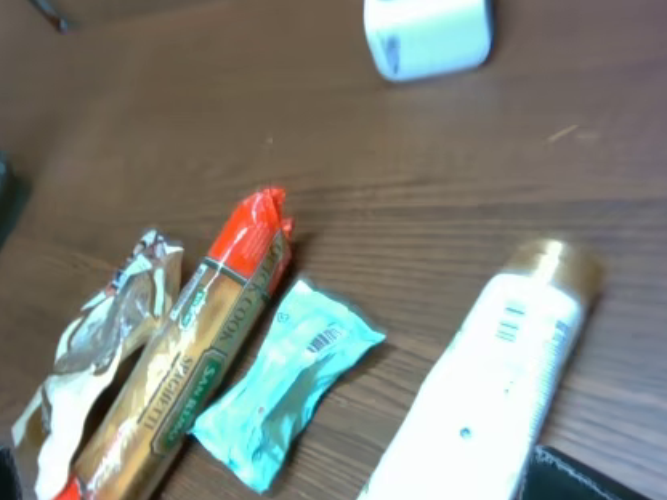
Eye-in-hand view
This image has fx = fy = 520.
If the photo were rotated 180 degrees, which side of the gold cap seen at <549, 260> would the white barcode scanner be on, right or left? Right
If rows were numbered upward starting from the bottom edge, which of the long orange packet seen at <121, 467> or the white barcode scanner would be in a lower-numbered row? The long orange packet
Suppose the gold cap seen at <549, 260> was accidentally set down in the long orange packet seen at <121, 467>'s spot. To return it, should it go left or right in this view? Right
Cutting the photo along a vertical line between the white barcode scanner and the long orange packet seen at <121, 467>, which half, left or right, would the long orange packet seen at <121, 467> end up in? Left
